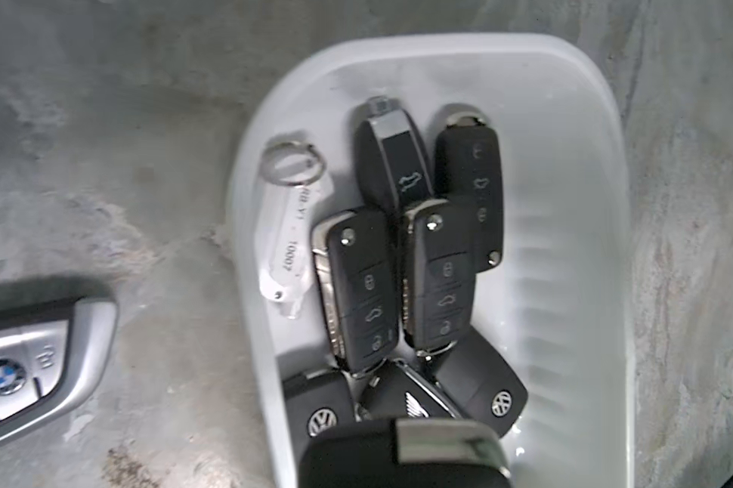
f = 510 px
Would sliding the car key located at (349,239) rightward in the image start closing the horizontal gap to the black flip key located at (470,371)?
Yes
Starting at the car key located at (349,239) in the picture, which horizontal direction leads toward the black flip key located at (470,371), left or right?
Right
